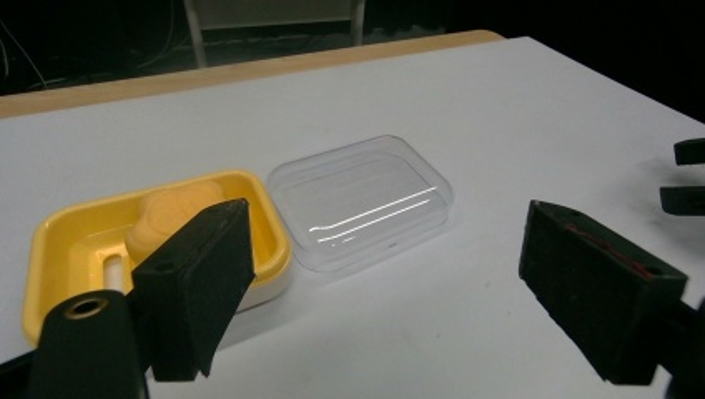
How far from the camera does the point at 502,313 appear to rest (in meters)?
0.330

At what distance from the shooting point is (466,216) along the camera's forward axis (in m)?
0.404

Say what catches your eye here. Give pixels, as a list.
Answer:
- clear lid (358,200)
- yellow dish (57,241)

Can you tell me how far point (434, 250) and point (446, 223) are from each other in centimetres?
4.0

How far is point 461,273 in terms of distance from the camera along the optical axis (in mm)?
356

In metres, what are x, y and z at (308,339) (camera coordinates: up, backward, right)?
(-0.110, -0.284, -0.035)

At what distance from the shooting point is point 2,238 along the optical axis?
0.313 metres

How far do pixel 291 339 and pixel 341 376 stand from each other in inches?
1.85

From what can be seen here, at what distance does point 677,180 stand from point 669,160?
0.046 meters

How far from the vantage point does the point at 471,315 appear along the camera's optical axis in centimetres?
32.7

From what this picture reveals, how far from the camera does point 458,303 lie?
333mm

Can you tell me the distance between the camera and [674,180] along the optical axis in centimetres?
46.5

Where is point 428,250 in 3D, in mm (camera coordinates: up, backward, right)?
(-52, -370, 77)

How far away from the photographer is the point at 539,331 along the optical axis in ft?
1.053
